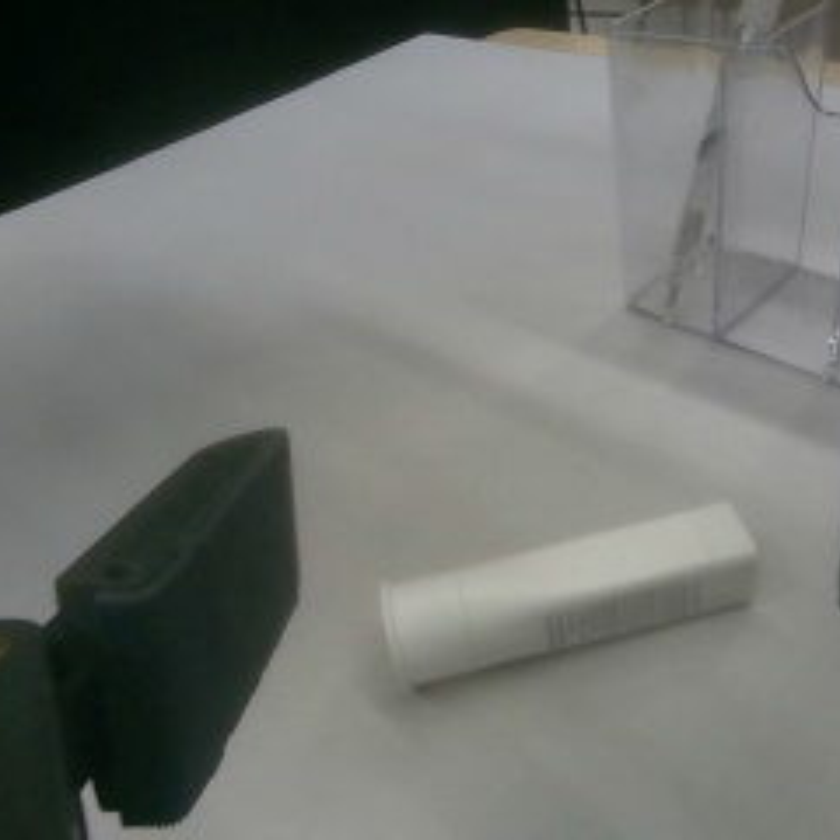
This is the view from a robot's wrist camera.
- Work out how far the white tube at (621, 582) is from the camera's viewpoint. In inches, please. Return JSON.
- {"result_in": 6.9}
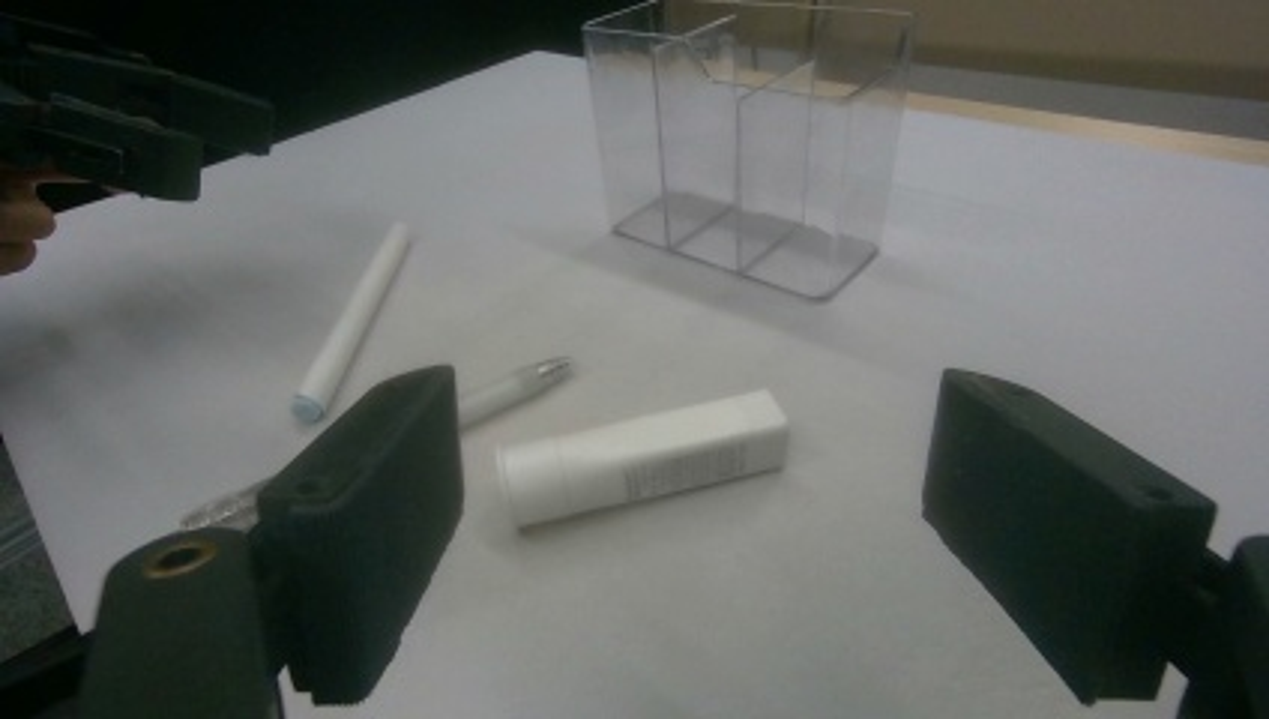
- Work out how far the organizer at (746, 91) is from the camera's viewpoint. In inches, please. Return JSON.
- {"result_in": 9.7}
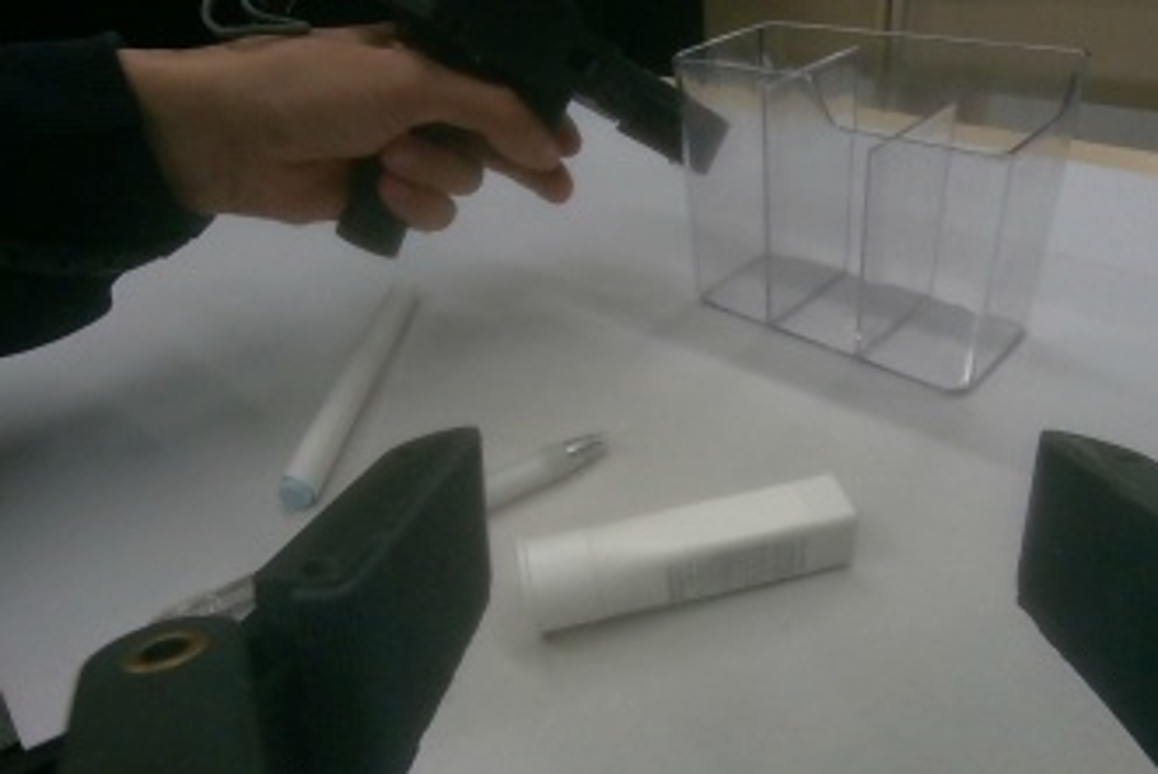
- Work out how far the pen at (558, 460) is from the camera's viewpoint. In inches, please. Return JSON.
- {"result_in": 9.9}
